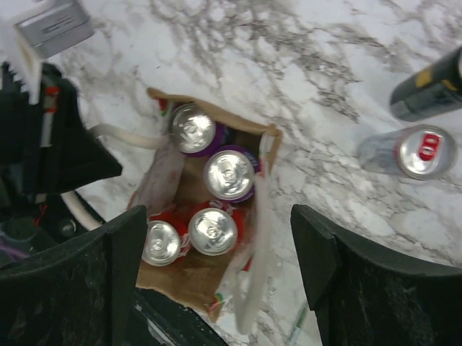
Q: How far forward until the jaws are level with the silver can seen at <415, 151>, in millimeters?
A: 99mm
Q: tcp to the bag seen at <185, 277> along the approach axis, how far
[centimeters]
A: 4.4cm
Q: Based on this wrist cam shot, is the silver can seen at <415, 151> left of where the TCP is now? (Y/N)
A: N
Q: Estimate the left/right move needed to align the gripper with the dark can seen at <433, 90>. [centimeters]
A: Right 21.2cm
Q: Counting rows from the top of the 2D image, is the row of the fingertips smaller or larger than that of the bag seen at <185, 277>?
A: Smaller
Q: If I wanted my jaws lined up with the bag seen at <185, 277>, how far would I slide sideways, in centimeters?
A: Left 5.1cm
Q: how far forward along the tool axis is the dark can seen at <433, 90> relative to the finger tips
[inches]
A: 6.4in
